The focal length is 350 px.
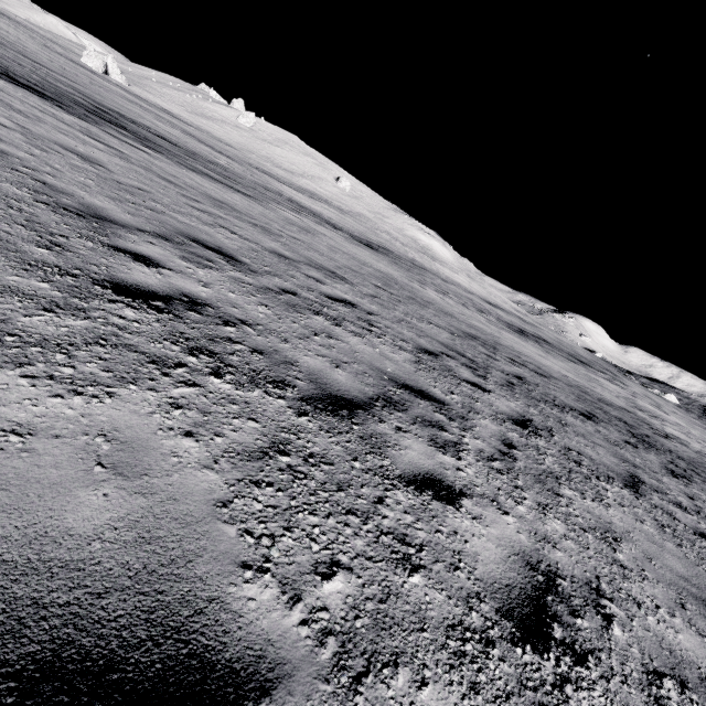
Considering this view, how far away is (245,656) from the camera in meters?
1.37

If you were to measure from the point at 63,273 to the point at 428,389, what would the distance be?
4370 millimetres

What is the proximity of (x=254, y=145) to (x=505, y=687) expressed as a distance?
79773mm

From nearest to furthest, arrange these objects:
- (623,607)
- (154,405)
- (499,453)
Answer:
(154,405) → (623,607) → (499,453)

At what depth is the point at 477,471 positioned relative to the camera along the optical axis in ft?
12.1

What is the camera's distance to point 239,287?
5.00 m

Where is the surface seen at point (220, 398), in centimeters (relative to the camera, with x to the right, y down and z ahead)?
(-100, 34, 265)

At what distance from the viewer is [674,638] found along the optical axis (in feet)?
9.35

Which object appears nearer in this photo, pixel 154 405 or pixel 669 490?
pixel 154 405

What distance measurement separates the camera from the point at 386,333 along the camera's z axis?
6824mm

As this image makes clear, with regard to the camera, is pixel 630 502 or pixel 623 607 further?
pixel 630 502

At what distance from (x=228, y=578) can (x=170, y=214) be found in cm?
680

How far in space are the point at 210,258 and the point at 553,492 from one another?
569cm

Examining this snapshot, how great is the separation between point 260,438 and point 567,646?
237 centimetres

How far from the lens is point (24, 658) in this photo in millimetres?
1094

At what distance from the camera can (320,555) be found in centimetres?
192

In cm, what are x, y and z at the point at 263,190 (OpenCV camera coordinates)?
(-614, -1111, 2411)

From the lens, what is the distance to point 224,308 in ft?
13.5

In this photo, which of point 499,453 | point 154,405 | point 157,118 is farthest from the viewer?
point 157,118

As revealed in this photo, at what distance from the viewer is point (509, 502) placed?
3.44 metres

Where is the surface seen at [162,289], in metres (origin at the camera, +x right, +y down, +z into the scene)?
(-2.02, -0.67, 3.75)

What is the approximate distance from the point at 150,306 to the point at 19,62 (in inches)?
999

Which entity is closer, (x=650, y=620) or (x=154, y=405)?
(x=154, y=405)
